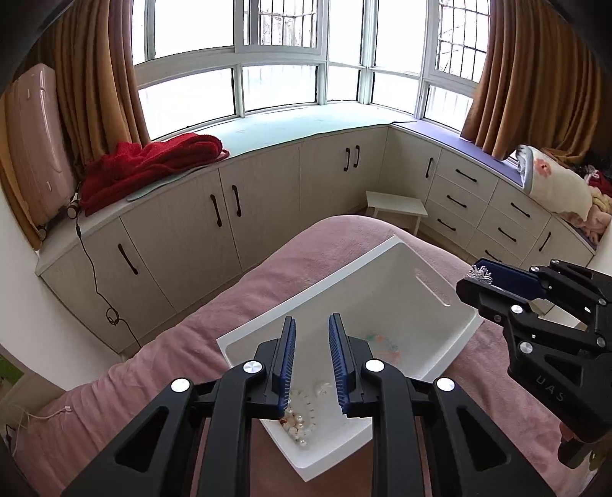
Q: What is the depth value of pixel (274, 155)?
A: Roughly 799 mm
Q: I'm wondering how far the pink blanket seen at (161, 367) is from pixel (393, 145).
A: Roughly 1475 mm
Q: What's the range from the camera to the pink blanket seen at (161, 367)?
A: Roughly 303 mm
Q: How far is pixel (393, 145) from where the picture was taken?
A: Roughly 1216 mm
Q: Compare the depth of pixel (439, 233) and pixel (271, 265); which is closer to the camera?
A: Pixel (271, 265)
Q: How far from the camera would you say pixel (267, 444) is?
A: Roughly 236 mm
